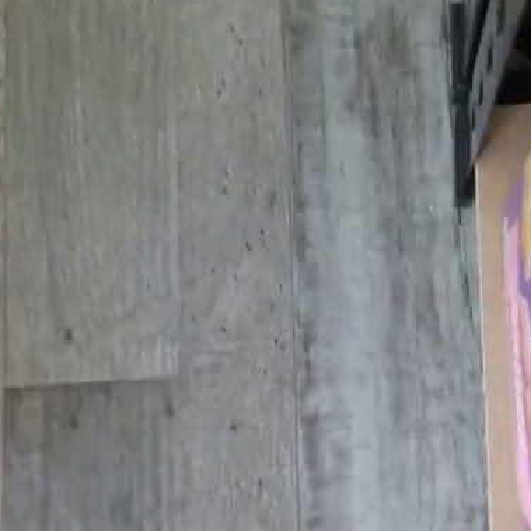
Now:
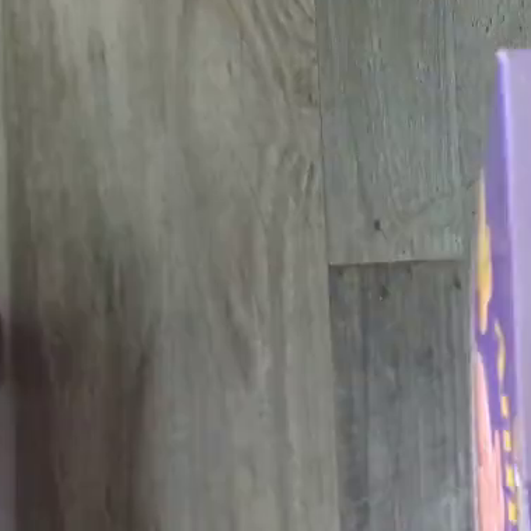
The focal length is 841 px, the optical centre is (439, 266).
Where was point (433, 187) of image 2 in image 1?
[144, 286]
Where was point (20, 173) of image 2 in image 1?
out of view
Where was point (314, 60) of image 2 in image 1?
[0, 129]
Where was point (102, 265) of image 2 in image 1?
out of view
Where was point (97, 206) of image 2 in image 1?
out of view
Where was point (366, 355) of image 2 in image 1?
[46, 503]
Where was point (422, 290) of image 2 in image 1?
[123, 418]
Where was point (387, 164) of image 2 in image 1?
[86, 258]
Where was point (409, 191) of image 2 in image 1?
[113, 291]
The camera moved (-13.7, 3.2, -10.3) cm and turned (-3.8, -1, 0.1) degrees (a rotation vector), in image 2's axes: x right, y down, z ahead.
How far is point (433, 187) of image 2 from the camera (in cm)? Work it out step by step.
Match in image 1: (144, 286)
Lens distortion: small
Without the rotation = (144, 286) rotated by (3.8, 1, -0.1) degrees = (160, 231)
Shift in x = 160 - 433 = -273 px
Pixels from centre = 160 - 439 = -279 px
Depth = (focal length * move right - pixels from centre * move ahead) / shift = (841 * (-13.7) - (-279) * (-10.3)) / (-273) = (-11521.7 - 2873.7) / (-273) = -14395.4 / (-273) = 52.7 cm
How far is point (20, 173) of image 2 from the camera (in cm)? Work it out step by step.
Match in image 1: out of view, so can't triangulate
Depth ~ 52.9 cm
